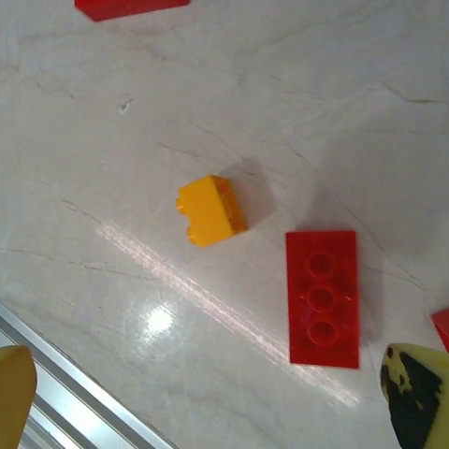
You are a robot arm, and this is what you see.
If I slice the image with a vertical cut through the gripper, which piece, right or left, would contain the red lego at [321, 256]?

Right

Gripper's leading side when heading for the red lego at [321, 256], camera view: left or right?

Right

